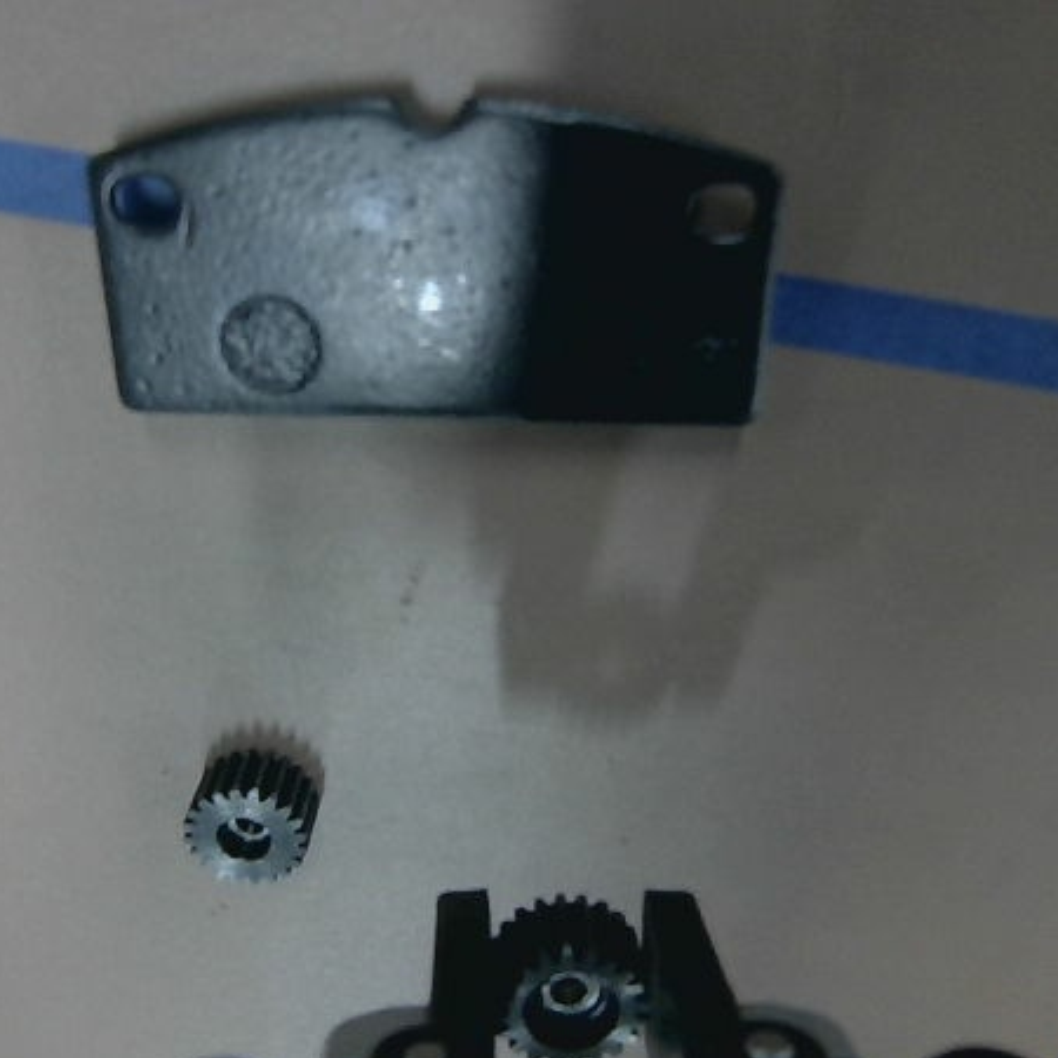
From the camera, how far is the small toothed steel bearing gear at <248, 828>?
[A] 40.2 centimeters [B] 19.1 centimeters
[B] 19.1 centimeters
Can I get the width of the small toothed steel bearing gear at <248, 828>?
2.1 centimeters
